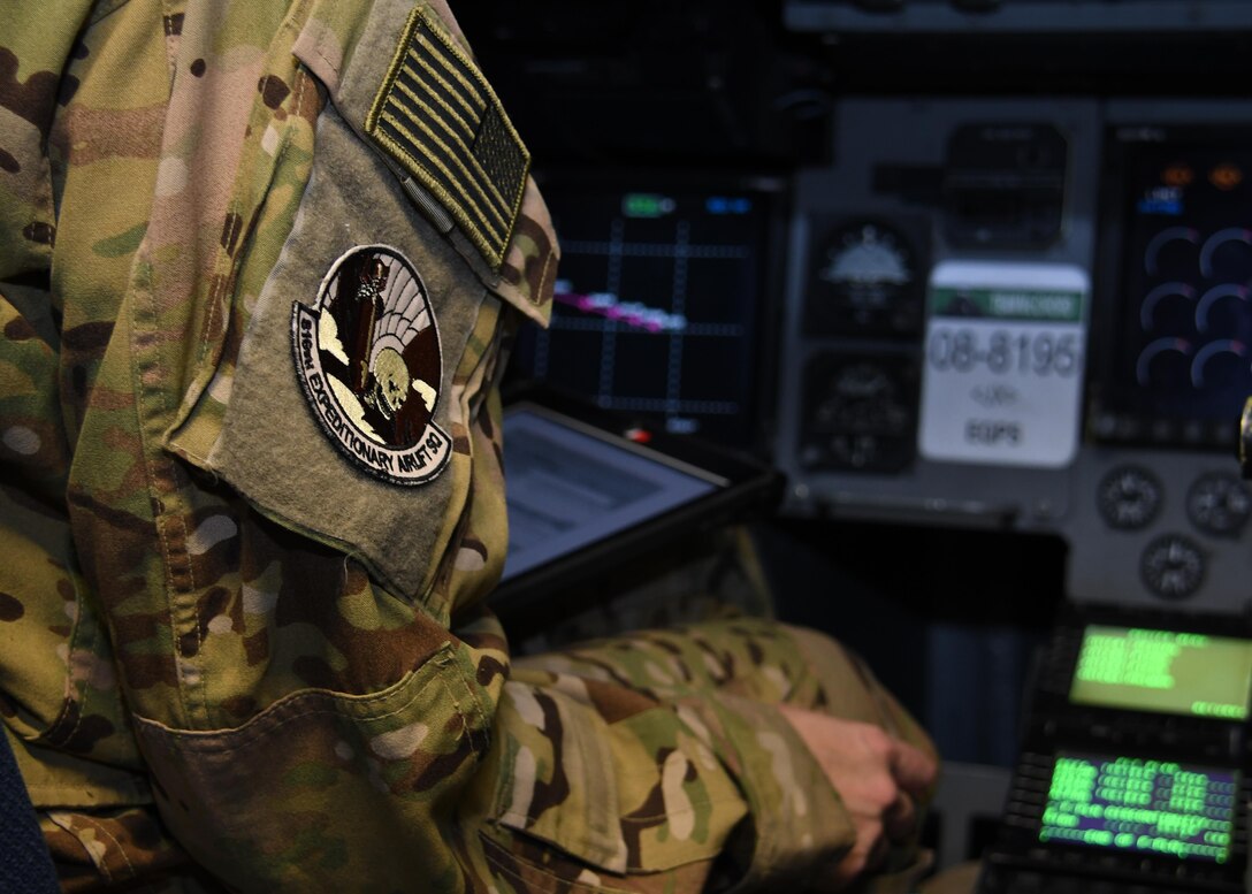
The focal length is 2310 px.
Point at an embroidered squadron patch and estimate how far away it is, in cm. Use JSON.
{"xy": [374, 366], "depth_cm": 78.8}
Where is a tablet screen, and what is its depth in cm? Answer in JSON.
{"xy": [582, 486], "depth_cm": 127.2}
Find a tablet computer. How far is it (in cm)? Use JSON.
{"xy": [608, 493], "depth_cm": 126.1}
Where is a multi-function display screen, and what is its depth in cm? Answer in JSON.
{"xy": [659, 300], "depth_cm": 171.9}
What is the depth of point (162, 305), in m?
0.771
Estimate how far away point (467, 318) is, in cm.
84.0
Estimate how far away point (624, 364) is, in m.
1.723
